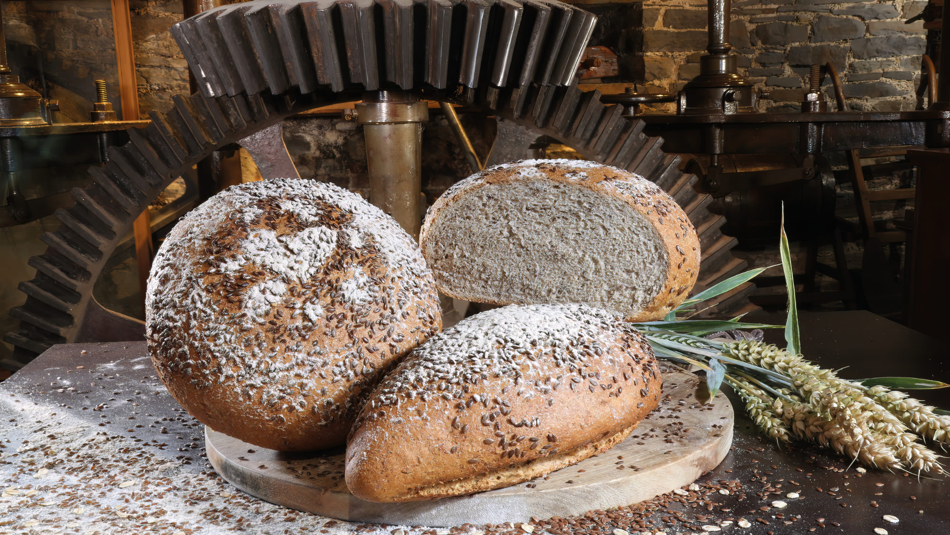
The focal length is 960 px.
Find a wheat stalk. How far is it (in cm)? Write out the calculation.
Pixel: (841, 412)
Opposite edges: (724, 344), (942, 471)
Size in pixels = √((942 - 724)² + (471 - 344)²) = 252 px
Actual size ≈ 17.2 cm
Distance from the camera = focal length × actual size / size in pixels = 960 × 17.2 / 252 = 65.5 cm
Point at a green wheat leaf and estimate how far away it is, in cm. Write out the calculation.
Pixel: (790, 289)
Opposite edges: (783, 202), (794, 354)
Size in pixels = √((794 - 783)² + (354 - 202)²) = 152 px
Actual size ≈ 12.3 cm
Distance from the camera = focal length × actual size / size in pixels = 960 × 12.3 / 152 = 77.7 cm
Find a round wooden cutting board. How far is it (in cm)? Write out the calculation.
Pixel: (554, 494)
Opposite edges: (231, 482), (728, 444)
Size in pixels = √((728 - 231)² + (482 - 444)²) = 498 px
Actual size ≈ 32.8 cm
Distance from the camera = focal length × actual size / size in pixels = 960 × 32.8 / 498 = 63.2 cm
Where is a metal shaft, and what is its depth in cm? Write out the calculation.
Pixel: (394, 152)
Opposite edges: (386, 92), (415, 238)
Size in pixels = √((415 - 386)² + (238 - 92)²) = 149 px
Actual size ≈ 15.1 cm
Distance from the camera = focal length × actual size / size in pixels = 960 × 15.1 / 149 = 97.3 cm
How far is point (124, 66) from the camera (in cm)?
205.7
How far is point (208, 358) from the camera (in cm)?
61.5
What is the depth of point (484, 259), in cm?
92.2
